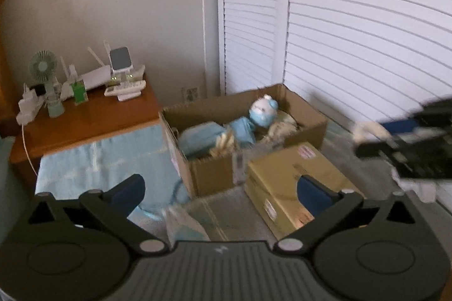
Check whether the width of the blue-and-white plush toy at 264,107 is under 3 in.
yes
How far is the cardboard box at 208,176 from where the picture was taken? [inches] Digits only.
10.9
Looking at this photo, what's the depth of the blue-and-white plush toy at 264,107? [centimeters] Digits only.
38.3
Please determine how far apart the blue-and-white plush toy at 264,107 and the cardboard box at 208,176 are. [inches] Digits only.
6.4
